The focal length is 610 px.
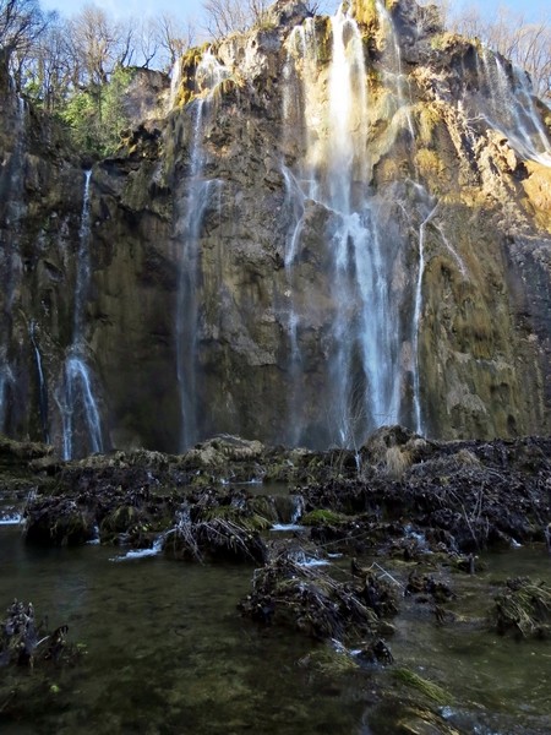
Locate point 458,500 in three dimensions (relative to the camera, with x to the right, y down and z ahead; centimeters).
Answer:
(302, 219, 1006)

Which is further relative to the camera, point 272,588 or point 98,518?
point 98,518

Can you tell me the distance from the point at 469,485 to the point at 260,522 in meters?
3.86

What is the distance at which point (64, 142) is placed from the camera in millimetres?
28219

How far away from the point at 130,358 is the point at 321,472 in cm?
1284

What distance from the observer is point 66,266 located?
26.2 metres

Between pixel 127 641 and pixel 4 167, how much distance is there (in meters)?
25.3

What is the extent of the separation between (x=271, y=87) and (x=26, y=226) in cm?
1636

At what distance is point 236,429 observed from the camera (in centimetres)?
2598

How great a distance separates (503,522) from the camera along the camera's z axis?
9172 millimetres

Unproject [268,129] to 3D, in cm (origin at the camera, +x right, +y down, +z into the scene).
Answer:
(-36, -1286, 3297)

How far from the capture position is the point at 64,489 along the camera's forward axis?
43.7ft

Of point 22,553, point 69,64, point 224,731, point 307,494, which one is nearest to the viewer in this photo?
point 224,731

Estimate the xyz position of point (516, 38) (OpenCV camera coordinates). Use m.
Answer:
(20.84, -28.47, 52.88)

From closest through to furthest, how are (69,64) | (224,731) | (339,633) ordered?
(224,731)
(339,633)
(69,64)

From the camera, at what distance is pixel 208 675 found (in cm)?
431

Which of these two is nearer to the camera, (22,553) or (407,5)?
(22,553)

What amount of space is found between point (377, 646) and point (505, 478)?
8256 mm

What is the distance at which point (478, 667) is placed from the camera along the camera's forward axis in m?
4.45

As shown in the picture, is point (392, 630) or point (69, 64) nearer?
point (392, 630)

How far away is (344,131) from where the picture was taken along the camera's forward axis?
33.1m

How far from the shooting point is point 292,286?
27828 mm

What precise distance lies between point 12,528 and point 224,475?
757 cm
